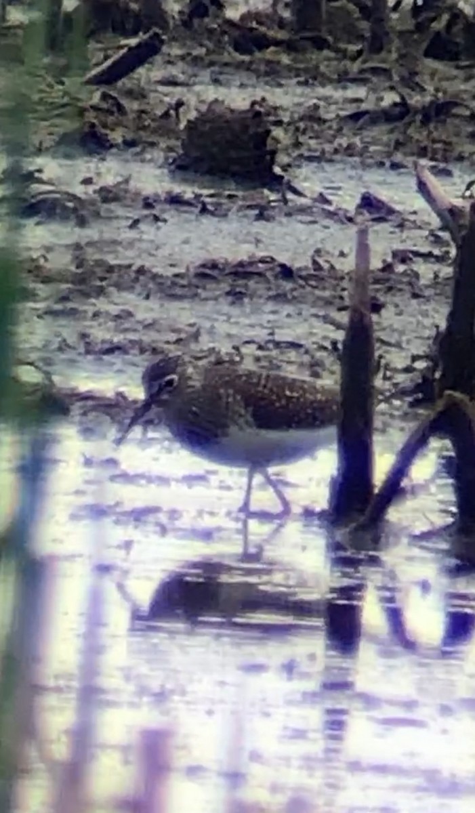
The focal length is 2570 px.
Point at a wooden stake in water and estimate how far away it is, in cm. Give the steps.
Location: (357, 395)
Endpoints: (352, 515), (364, 225)
Span in pixels = √((364 - 352)² + (515 - 225)²) = 290 px
True span ≈ 21.7 cm
Distance from the camera = focal length × true span / span in pixels = 2570 × 21.7 / 290 = 192.3 cm
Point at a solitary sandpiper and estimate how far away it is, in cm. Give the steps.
Location: (240, 415)
Endpoints: (144, 391), (334, 440)
Span in pixels = √((334 - 144)² + (440 - 391)²) = 196 px
True span ≈ 14.6 cm
Distance from the camera = focal length × true span / span in pixels = 2570 × 14.6 / 196 = 191.4 cm
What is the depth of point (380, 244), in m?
2.01
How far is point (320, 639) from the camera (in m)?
1.76
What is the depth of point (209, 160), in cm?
200.8
